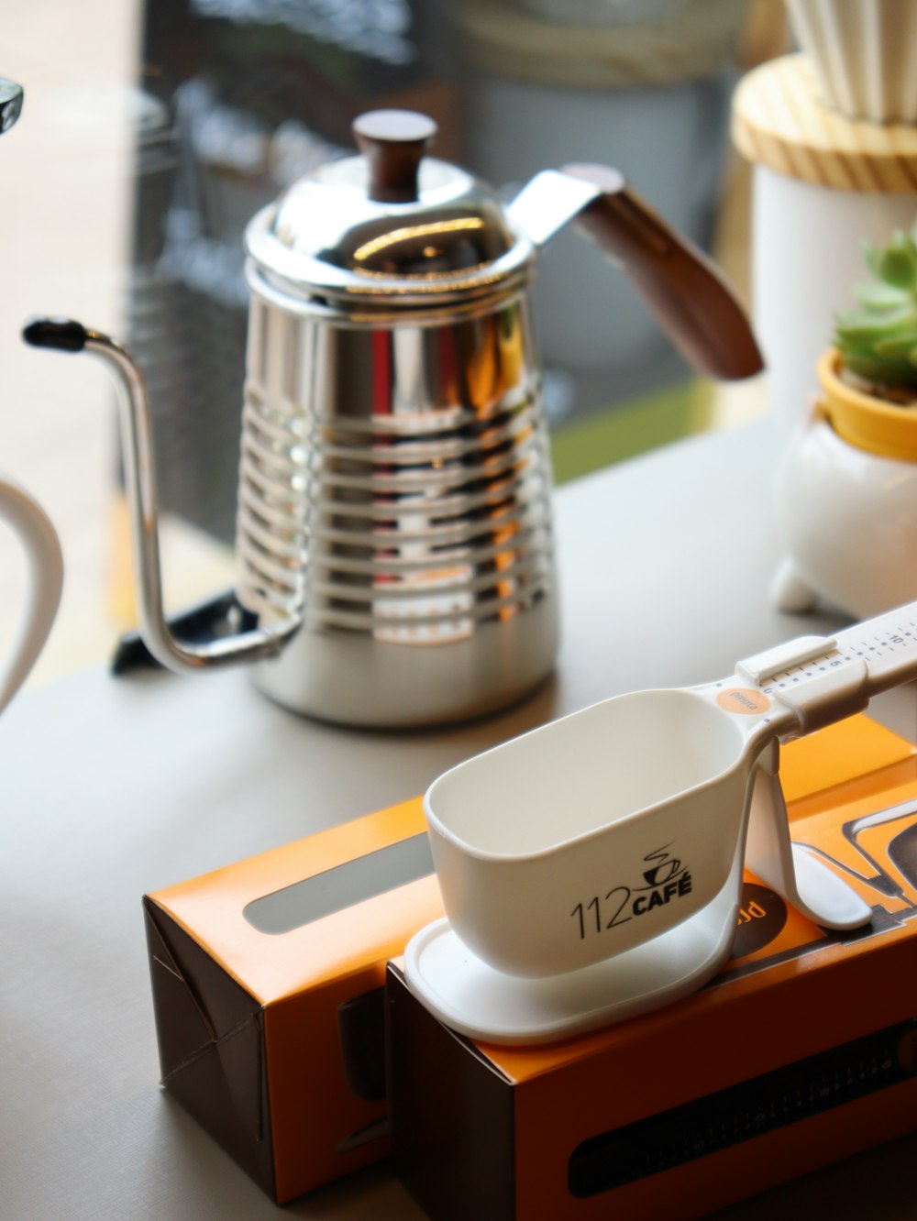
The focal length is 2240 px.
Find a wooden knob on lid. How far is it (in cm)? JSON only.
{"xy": [393, 151], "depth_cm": 74.5}
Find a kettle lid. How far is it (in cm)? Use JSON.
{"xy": [387, 223], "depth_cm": 74.2}
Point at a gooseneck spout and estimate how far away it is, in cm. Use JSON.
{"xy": [149, 510], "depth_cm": 75.7}
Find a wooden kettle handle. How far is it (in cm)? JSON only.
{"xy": [670, 279], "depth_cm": 83.3}
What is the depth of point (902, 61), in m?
0.923
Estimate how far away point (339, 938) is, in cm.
64.1
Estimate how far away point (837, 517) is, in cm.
82.5
